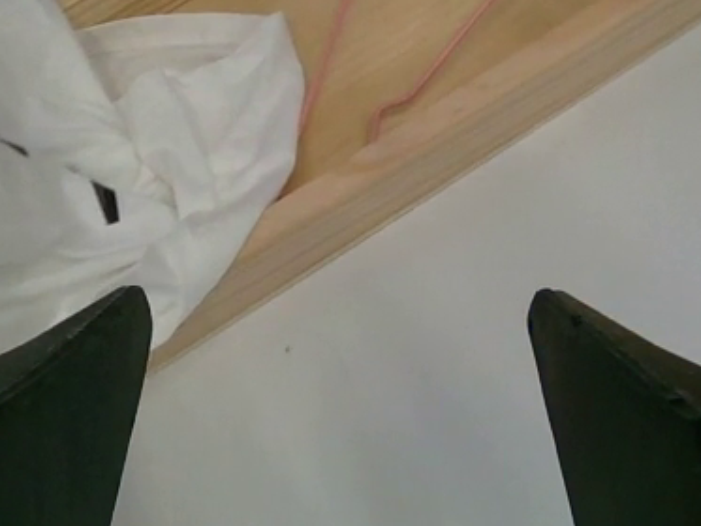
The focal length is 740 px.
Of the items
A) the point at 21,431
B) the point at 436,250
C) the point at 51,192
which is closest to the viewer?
the point at 21,431

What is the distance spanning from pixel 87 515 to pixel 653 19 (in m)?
0.364

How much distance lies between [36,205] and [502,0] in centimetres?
28.8

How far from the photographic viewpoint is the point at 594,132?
392 millimetres

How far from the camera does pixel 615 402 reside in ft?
0.360

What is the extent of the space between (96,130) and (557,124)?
10.06 inches

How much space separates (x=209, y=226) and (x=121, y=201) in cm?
6.2

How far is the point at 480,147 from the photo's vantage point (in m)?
0.385

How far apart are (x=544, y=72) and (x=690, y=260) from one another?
0.117 m

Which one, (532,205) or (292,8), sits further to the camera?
(292,8)

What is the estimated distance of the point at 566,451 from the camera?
135 mm

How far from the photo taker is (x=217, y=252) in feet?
1.112

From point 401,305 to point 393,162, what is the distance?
75 mm

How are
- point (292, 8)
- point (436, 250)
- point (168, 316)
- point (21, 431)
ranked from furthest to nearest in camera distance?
point (292, 8)
point (436, 250)
point (168, 316)
point (21, 431)

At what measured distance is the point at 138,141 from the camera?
393 millimetres

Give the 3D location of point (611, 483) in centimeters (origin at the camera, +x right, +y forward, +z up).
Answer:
(4.0, 11.2, -3.3)

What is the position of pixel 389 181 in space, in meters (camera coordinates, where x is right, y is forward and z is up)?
(0.020, 0.364, 0.041)

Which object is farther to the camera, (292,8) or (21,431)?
(292,8)

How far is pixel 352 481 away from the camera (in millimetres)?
349

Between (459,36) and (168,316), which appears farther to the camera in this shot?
(459,36)

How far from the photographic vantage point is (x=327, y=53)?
446 mm

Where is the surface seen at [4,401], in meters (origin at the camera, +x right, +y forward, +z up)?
(-0.042, 0.090, -0.017)

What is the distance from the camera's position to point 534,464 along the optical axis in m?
0.335
